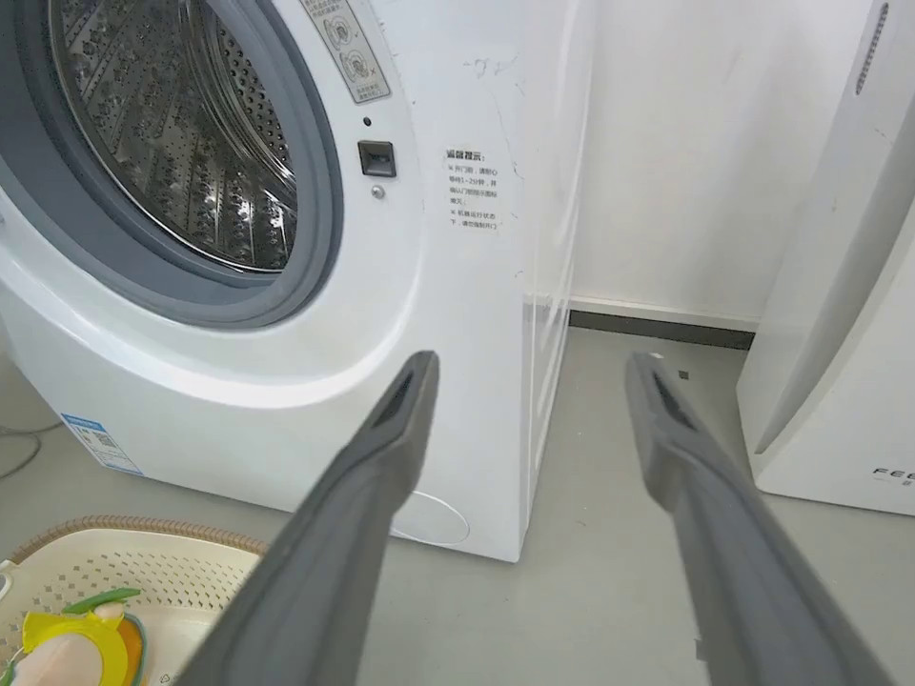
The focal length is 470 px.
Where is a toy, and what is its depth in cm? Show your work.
Location: (73, 647)
Endpoints: (22, 637), (145, 637)
Apparent span = 145 - 22 = 123 px
Real span: about 10.5 cm
Depth = focal length * real span / apparent span = 470 * 10.5 / 123 = 40.1 cm
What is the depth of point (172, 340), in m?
0.463
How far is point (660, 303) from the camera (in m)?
0.898
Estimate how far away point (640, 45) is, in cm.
65.1
